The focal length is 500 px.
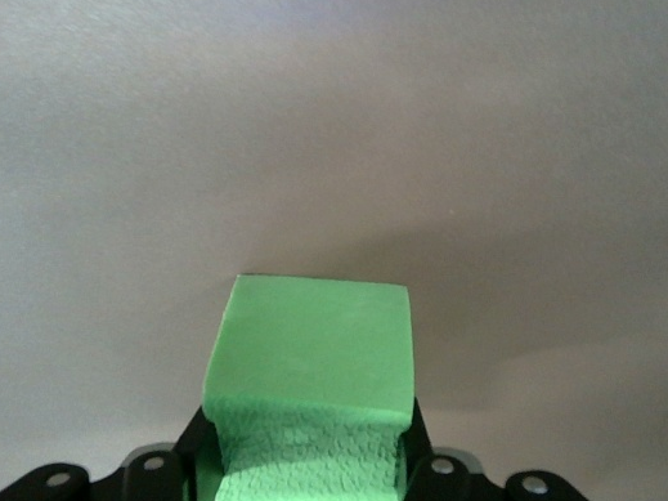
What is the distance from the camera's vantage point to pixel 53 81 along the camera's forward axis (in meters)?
0.151

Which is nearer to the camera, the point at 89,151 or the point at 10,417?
the point at 89,151

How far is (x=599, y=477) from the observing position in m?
0.216

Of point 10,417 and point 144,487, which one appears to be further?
point 10,417

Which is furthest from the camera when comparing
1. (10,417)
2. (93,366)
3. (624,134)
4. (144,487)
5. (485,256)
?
(10,417)

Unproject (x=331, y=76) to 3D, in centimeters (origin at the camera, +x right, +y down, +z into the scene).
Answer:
(-0.1, -5.0, 14.3)

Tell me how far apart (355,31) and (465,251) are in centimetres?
7.8

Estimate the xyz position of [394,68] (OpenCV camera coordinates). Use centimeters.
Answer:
(1.7, -5.1, 14.0)

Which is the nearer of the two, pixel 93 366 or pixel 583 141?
pixel 583 141

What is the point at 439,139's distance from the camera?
0.488ft

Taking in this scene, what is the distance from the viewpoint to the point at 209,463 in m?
0.134

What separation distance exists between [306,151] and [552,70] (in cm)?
7.4

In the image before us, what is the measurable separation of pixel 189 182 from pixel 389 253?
0.230ft

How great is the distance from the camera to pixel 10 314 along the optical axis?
19.9 centimetres

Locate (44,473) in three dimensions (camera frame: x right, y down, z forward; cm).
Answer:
(-6.2, 4.8, 10.8)

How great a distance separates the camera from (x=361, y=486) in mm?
137

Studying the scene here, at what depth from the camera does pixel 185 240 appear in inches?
6.85

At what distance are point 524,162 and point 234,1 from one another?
95 millimetres

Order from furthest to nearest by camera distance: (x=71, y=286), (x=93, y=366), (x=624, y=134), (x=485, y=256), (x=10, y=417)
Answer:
(x=10, y=417) > (x=93, y=366) > (x=71, y=286) > (x=485, y=256) > (x=624, y=134)

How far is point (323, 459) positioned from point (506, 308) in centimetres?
8.4

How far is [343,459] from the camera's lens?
0.134 metres

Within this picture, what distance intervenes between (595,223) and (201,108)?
5.05 inches

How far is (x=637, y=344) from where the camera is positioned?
17.9cm
